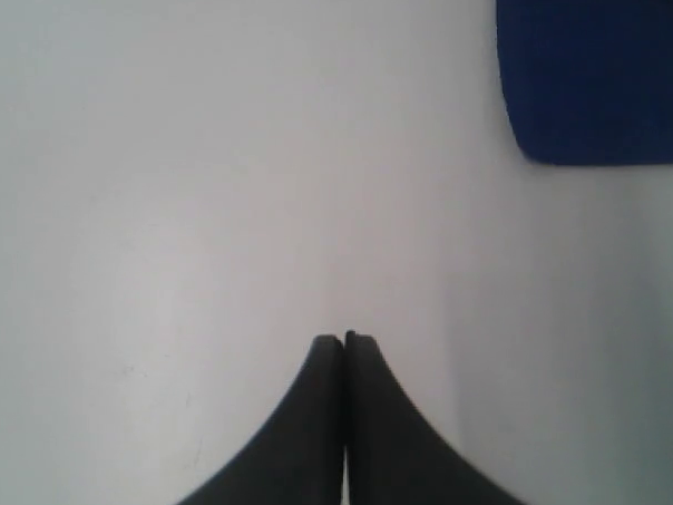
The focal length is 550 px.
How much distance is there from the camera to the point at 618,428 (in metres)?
0.25

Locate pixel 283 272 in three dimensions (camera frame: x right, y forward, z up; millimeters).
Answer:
(-26, 265, -10)

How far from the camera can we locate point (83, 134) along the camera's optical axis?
28.1 centimetres

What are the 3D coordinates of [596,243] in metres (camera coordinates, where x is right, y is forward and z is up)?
(0.125, 0.266, 0.004)

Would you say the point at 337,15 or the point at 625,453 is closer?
the point at 625,453

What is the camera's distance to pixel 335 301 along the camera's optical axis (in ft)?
0.86

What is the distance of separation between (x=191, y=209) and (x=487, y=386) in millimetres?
165

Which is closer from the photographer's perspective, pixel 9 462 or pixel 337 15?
pixel 9 462

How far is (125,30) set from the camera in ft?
0.95

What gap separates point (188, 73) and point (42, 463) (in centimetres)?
19.8

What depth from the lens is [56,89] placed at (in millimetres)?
286

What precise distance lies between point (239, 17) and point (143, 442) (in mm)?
217

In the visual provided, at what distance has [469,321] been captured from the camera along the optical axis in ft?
0.85

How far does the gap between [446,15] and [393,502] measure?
277 millimetres

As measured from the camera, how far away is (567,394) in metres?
0.25

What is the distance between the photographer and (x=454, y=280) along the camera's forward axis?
0.864 feet

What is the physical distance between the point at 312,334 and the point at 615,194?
0.534 ft

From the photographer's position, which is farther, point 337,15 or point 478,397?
point 337,15

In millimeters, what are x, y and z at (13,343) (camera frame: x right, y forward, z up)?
(-152, 263, -43)

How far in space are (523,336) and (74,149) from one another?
240 millimetres

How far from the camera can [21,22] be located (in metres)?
0.29
